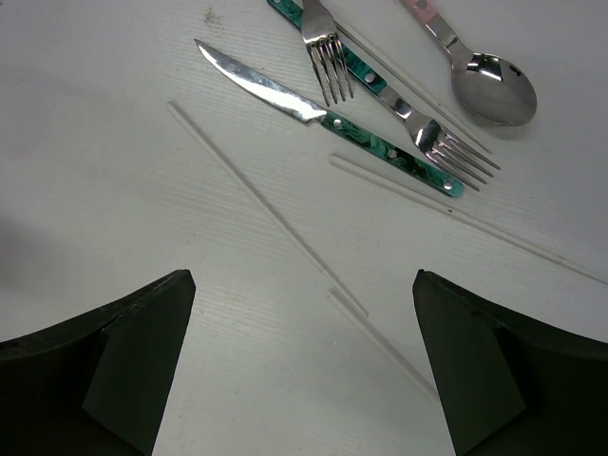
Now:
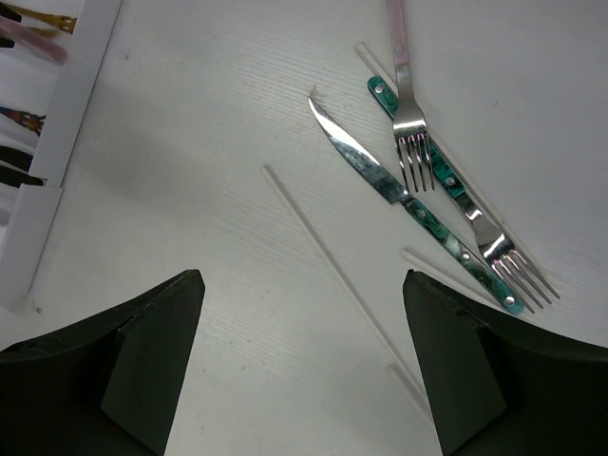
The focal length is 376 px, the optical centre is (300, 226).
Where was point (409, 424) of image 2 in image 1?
[357, 346]
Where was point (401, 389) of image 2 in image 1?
[343, 312]
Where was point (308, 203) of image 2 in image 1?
[221, 135]
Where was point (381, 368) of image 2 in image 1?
[320, 294]
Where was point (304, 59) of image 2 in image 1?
out of view
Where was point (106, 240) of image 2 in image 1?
[17, 211]
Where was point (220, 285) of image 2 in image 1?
[145, 237]
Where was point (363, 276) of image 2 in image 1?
[289, 203]
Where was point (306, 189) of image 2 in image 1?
[217, 120]
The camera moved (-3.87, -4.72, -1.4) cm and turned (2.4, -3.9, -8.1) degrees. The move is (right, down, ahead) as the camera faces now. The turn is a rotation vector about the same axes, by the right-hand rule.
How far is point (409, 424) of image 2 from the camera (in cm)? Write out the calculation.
Match in image 1: (357, 346)
Lens distortion: small
Without the rotation = (357, 346) rotated by (-2.4, 3.9, 8.1) degrees = (365, 374)
Shift in y = 374 - 424 = -50 px
Pixels from centre = 374 - 226 = 148 px
Depth = (focal length * move down - pixels from centre * move ahead) / shift = (376 * (-4.72) - 148 * (-1.4)) / (-50) = (-1774.72 - (-207.2)) / (-50) = -1567.52 / (-50) = 31.4 cm
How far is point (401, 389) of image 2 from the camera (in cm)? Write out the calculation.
Match in image 1: (343, 312)
Lens distortion: small
Without the rotation = (343, 312) rotated by (-2.4, 3.9, 8.1) degrees = (356, 337)
Shift in y = 337 - 389 = -52 px
Pixels from centre = 337 - 226 = 111 px
Depth = (focal length * move down - pixels from centre * move ahead) / shift = (376 * (-4.72) - 111 * (-1.4)) / (-52) = (-1774.72 - (-155.4)) / (-52) = -1619.32 / (-52) = 31.1 cm
